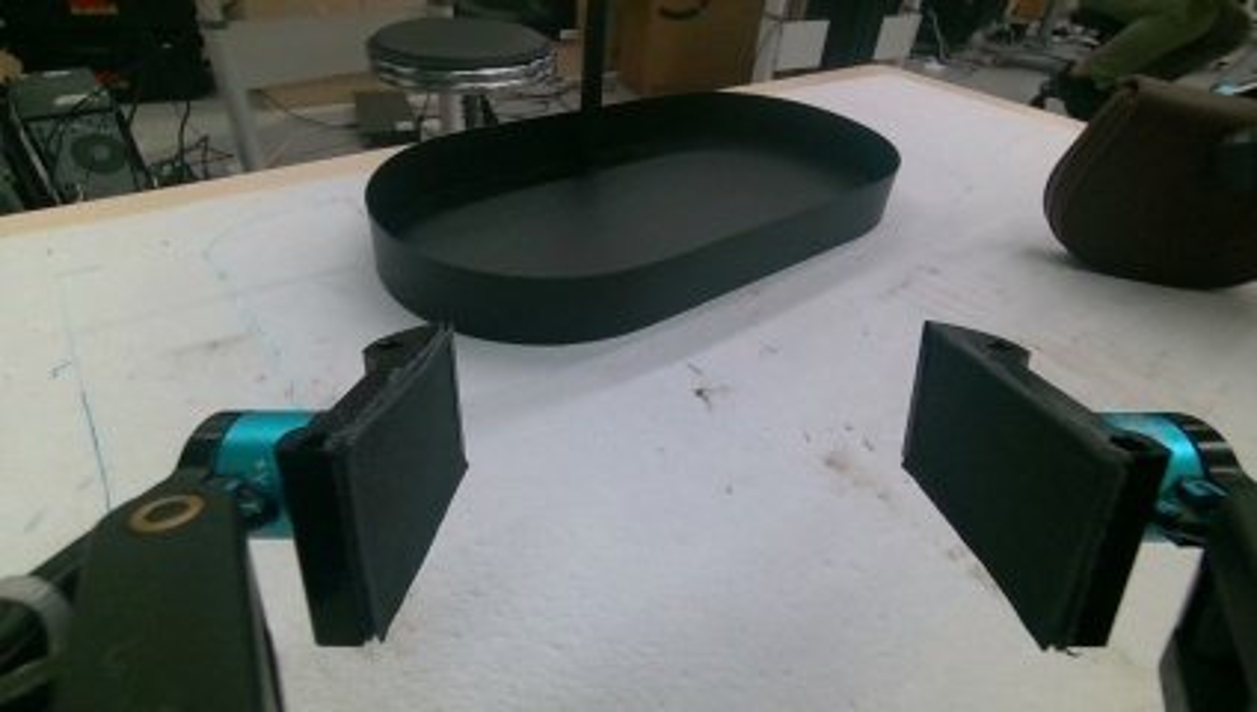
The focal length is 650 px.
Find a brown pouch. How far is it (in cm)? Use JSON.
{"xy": [1154, 221], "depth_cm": 30.7}
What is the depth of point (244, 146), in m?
1.531
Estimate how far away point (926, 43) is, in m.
2.757
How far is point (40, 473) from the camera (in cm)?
18.3
